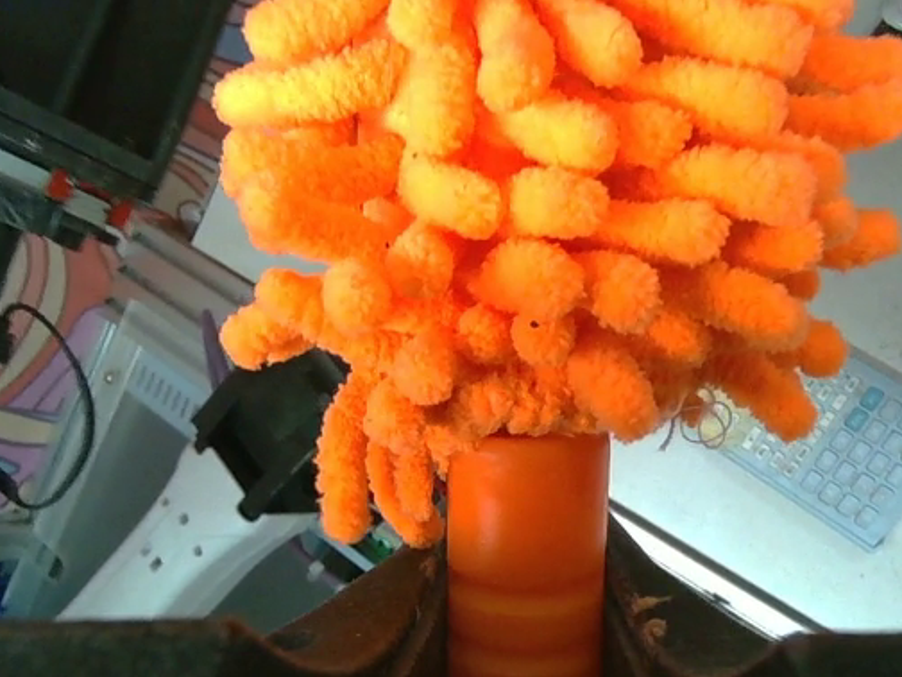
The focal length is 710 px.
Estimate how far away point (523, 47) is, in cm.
8.0
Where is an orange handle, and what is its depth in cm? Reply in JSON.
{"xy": [525, 497], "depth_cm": 10.1}
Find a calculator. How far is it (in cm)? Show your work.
Position in the image: (883, 436)
Endpoints: (785, 497), (875, 361)
Size in the image = √((875 − 785)² + (497 − 361)²) = 163 px
True size ≈ 8.4 cm
Depth = focal length × true size / size in the image = 710 × 8.4 / 163 = 36.6 cm
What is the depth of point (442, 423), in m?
0.097
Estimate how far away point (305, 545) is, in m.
0.503
